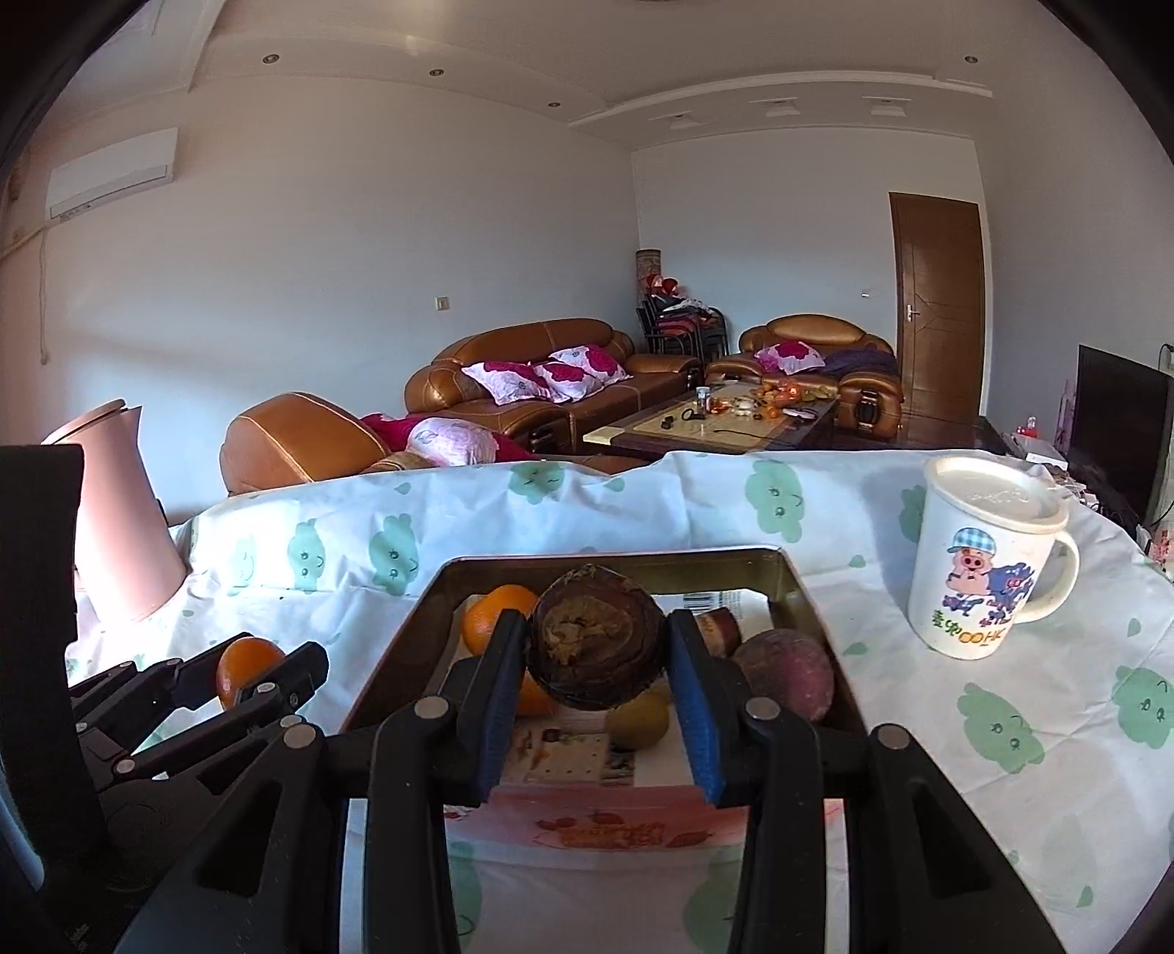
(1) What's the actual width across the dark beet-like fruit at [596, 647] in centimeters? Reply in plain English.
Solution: That'd be about 3.5cm.
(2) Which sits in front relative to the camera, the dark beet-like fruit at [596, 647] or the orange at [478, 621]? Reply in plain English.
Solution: The dark beet-like fruit sits closer.
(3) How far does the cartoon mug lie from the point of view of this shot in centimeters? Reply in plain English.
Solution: It's roughly 16.0cm from the lens.
